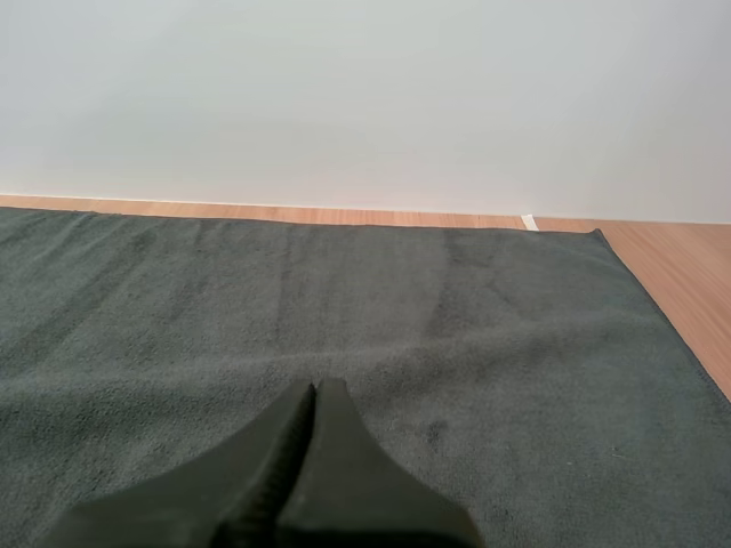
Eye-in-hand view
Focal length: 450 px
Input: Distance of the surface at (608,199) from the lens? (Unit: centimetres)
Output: 46.4 cm
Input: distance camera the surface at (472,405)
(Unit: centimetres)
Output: 27.3 cm
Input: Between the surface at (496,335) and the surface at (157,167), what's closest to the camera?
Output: the surface at (496,335)
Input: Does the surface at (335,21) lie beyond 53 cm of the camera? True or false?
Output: false
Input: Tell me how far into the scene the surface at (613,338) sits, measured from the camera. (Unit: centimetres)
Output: 32.5 cm
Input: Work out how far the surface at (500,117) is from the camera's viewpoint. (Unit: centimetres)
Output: 42.0 cm
